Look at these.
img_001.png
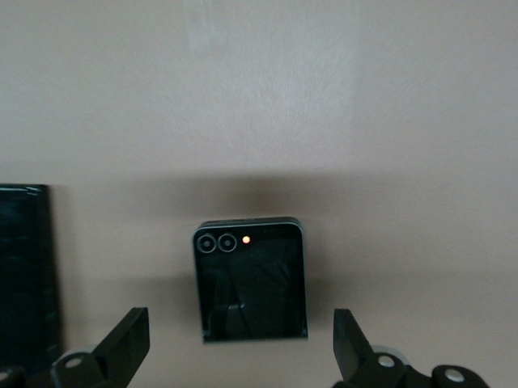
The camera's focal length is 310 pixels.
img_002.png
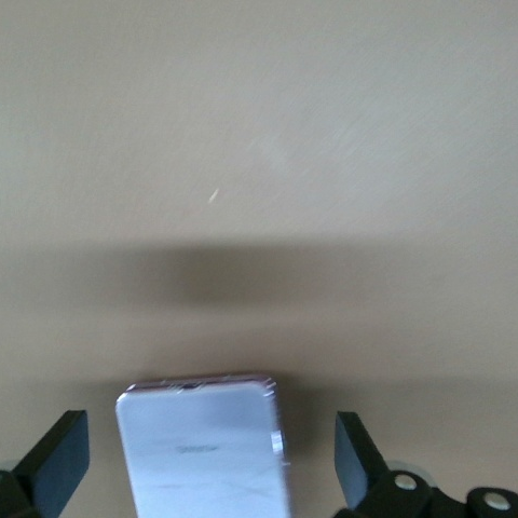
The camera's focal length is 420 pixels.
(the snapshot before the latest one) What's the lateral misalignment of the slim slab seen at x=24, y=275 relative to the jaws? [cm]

left by 14.9 cm

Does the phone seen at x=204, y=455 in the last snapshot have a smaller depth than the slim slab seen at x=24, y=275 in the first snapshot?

yes

